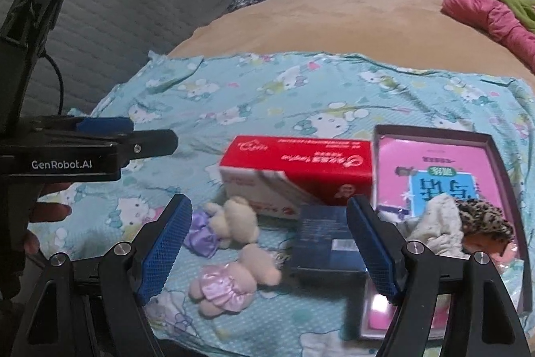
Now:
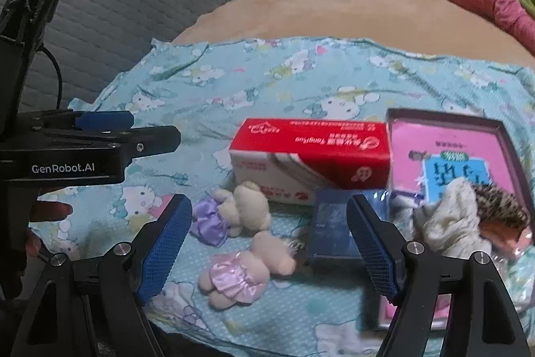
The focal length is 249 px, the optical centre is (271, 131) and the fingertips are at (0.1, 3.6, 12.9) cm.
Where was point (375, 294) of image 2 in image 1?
[359, 305]
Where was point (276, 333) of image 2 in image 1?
[262, 341]
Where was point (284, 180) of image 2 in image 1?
[271, 196]
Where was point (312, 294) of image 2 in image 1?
[297, 304]
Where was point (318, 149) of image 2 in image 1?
[304, 166]
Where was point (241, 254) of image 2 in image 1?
[229, 266]
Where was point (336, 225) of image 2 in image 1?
[319, 239]
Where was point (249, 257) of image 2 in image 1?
[237, 268]
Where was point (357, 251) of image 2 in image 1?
[338, 265]
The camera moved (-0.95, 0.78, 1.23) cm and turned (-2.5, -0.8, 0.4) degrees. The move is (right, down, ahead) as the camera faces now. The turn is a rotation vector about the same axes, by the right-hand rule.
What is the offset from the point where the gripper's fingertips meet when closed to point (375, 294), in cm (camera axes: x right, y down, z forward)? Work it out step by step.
Same point in image 1: (359, 305)
Lens distortion: too large to triangulate
Depth ≈ 20.3 cm
Right of the camera ≈ 10.9 cm
Down from the camera ≈ 17.0 cm
From the fingertips = (right, down, depth) − fingertips = (10.9, 17.0, 20.3) − (0.1, 3.6, 12.9) = (10.8, 13.4, 7.4) cm
If I closed now, would that point be between the fingertips? no
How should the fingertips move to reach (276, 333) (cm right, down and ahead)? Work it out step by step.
Same point in image 1: (262, 341)
Lens distortion: too large to triangulate
Depth ≈ 19.0 cm
Right of the camera ≈ 0.4 cm
Down from the camera ≈ 20.4 cm
From the fingertips = (right, down, depth) − fingertips = (0.4, 20.4, 19.0) − (0.1, 3.6, 12.9) = (0.3, 16.8, 6.1) cm
If I closed now, would that point be between the fingertips? no
